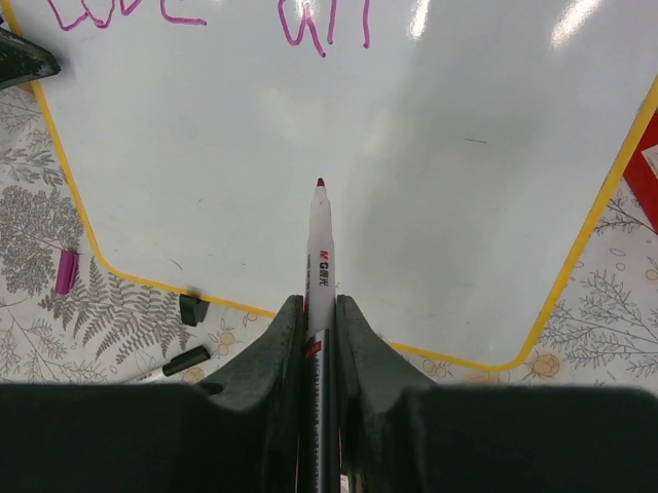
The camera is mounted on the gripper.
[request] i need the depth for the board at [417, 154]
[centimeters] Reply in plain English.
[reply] It's 24.1 centimetres away.
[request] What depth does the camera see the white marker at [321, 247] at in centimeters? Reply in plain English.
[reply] 15.5 centimetres, roughly.
